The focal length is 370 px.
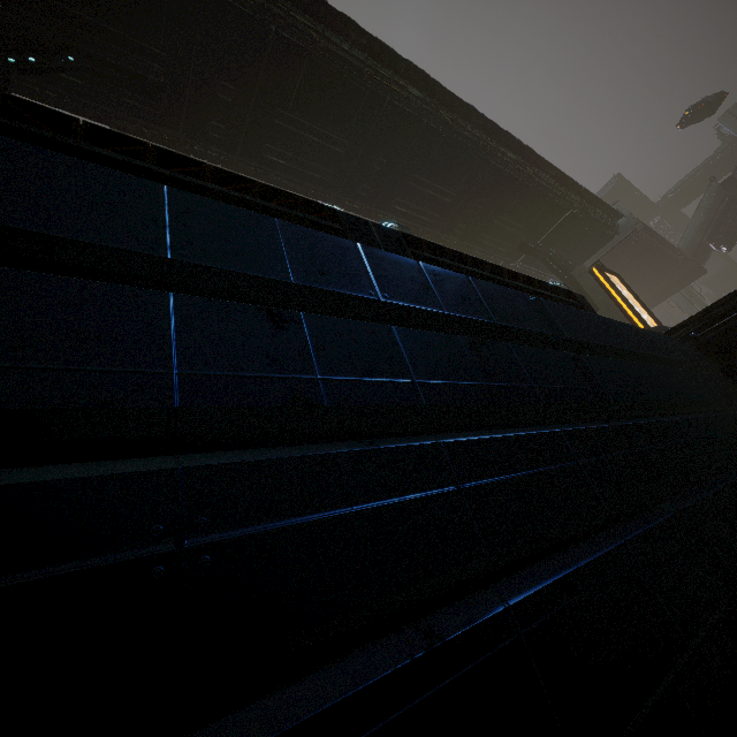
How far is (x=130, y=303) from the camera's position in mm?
1771

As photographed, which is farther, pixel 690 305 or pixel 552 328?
pixel 690 305

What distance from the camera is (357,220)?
4.67m

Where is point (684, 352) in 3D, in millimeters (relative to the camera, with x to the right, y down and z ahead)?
(6769, -333, 7891)

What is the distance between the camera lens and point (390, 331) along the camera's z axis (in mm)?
2754

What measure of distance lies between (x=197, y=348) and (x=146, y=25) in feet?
42.4

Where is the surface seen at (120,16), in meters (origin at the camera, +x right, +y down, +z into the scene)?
(-6.36, -9.01, 9.44)

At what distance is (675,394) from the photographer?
573cm

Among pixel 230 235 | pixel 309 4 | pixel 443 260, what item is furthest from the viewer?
pixel 309 4

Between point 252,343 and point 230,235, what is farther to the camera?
point 230,235

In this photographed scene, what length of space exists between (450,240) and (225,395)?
20.2 meters

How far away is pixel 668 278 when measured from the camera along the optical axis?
125ft

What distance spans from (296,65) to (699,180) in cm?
6315

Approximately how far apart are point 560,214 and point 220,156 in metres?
17.8

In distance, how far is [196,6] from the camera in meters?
9.68

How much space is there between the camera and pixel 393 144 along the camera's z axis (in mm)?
14398

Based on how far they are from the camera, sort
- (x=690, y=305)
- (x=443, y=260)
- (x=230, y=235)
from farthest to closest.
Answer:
(x=690, y=305) → (x=443, y=260) → (x=230, y=235)

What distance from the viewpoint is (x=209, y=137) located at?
12320 mm

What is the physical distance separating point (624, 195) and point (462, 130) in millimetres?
46155

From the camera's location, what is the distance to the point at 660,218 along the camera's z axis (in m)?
53.7

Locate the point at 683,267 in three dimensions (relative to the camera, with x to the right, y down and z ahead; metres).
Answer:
(31.84, -10.19, 37.25)

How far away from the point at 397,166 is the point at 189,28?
8.07 metres

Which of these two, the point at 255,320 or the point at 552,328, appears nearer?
the point at 255,320
